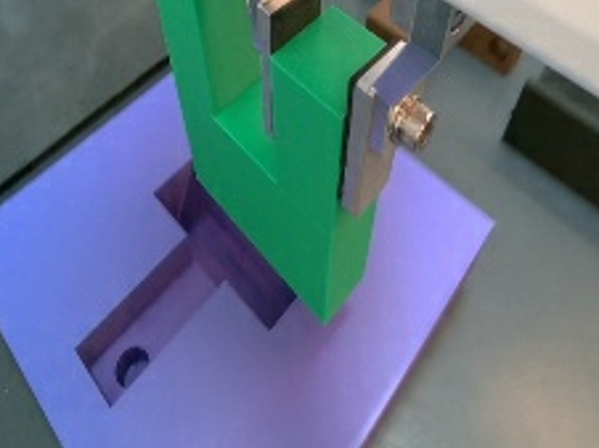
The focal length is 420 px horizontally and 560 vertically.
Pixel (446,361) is 0.0 inches above the table.
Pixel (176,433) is 2.1 inches above the table.
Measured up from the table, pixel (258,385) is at 2.1 inches.
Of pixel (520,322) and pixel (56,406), pixel (56,406) is higher.
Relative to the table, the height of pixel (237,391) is 2.1 inches.
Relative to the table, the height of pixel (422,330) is 2.1 inches.
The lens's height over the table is 10.0 inches.
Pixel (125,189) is 2.1 inches above the table.
